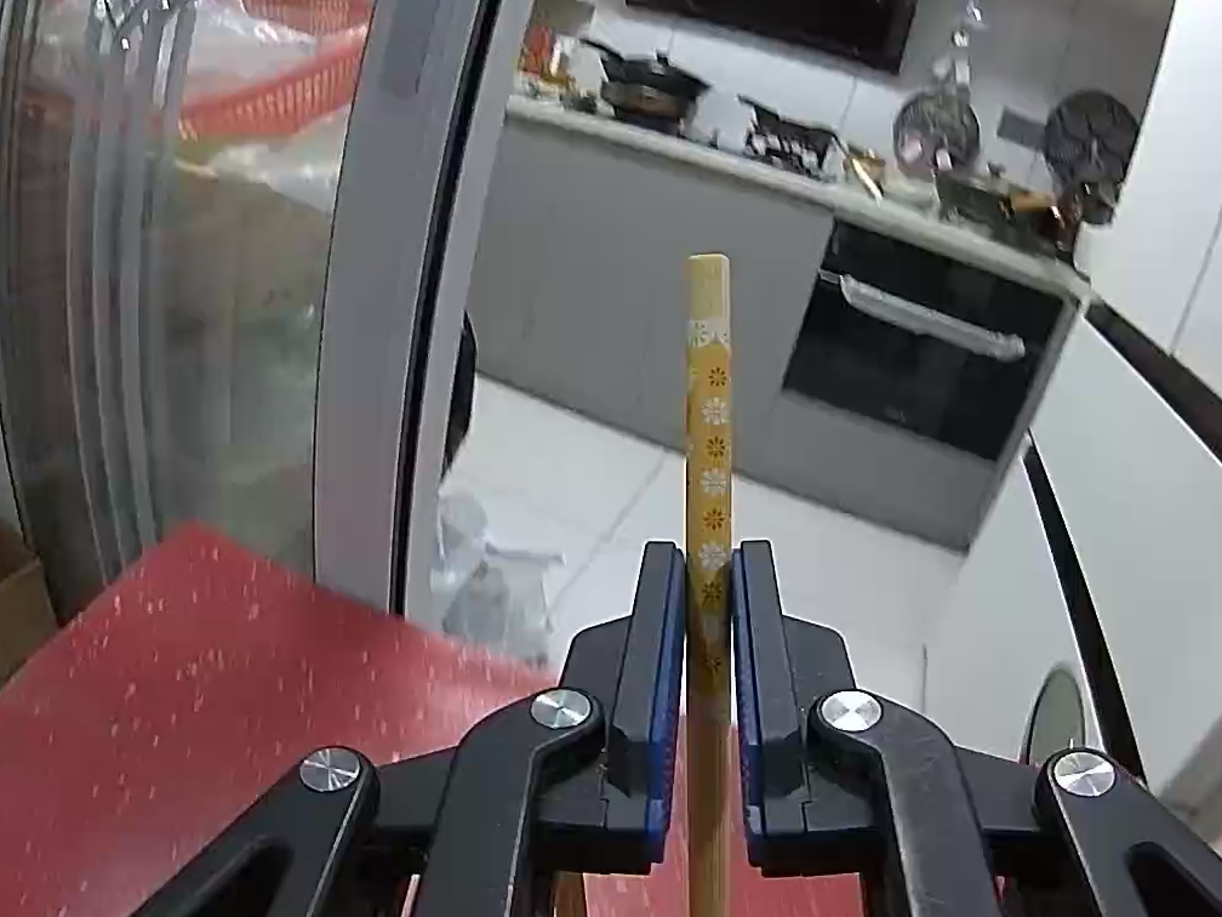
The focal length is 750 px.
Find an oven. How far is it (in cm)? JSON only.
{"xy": [914, 337], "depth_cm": 171.6}
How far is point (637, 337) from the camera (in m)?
1.902
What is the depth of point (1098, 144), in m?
1.913
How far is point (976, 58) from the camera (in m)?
1.938
